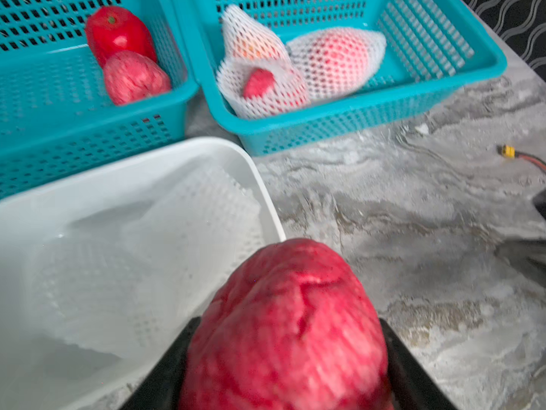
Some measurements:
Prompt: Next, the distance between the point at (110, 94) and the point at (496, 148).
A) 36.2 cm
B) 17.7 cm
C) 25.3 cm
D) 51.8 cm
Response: D) 51.8 cm

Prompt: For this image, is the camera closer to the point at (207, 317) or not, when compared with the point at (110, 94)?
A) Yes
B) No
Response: A) Yes

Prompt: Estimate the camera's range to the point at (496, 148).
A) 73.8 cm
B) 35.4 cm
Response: B) 35.4 cm

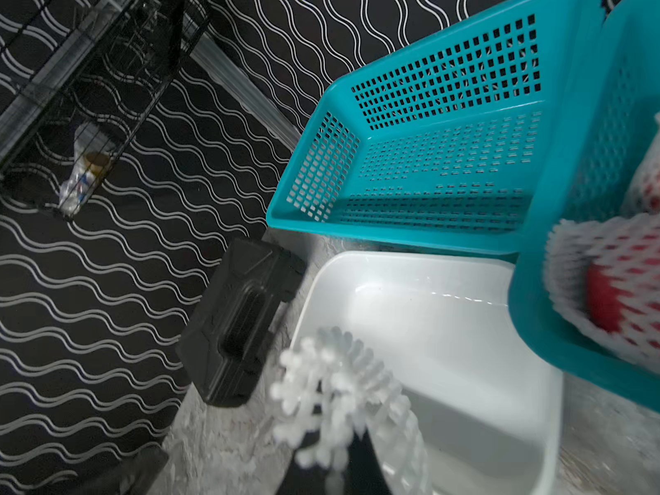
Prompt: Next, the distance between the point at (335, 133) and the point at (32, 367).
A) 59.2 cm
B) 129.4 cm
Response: A) 59.2 cm

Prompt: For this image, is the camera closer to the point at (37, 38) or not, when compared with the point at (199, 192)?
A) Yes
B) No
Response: A) Yes

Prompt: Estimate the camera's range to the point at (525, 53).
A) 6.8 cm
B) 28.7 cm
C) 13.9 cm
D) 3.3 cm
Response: B) 28.7 cm

